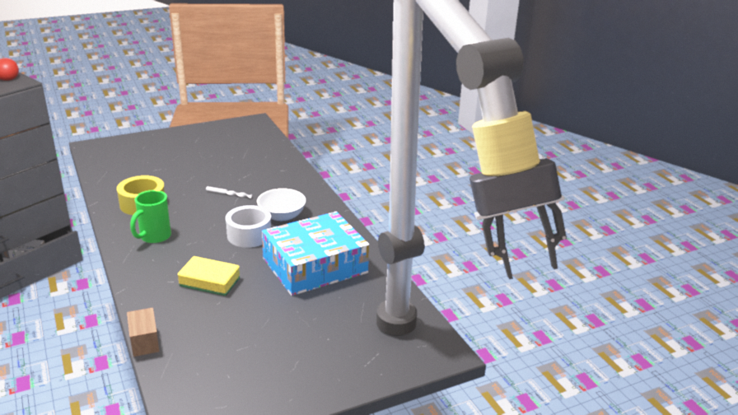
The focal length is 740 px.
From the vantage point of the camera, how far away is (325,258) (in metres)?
1.448

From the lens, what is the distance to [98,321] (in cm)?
247.4

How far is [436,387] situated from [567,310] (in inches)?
57.44

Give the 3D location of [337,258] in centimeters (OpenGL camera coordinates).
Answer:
(-6.3, -10.2, -146.4)

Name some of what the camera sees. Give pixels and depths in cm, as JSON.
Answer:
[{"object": "box", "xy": [315, 252], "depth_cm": 145.7}, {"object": "bowl", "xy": [282, 203], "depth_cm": 173.9}, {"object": "sponge", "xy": [209, 276], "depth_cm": 144.6}, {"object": "block", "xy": [142, 332], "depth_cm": 127.4}]

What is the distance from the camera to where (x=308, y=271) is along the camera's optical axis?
4.730 feet

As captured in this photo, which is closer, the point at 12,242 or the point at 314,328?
the point at 314,328

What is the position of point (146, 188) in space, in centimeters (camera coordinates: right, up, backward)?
(-52.9, 4.4, -175.9)

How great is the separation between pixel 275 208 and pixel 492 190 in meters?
0.879

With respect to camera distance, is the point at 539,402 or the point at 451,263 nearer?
the point at 539,402

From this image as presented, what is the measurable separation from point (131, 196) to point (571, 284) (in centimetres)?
169.9

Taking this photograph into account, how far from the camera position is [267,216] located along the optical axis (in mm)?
1611

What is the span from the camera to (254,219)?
1.656 meters

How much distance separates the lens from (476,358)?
4.295 feet

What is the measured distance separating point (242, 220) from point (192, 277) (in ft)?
0.797

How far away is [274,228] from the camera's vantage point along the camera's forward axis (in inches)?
60.19

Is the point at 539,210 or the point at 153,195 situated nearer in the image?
the point at 539,210

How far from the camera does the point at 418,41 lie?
111.3cm
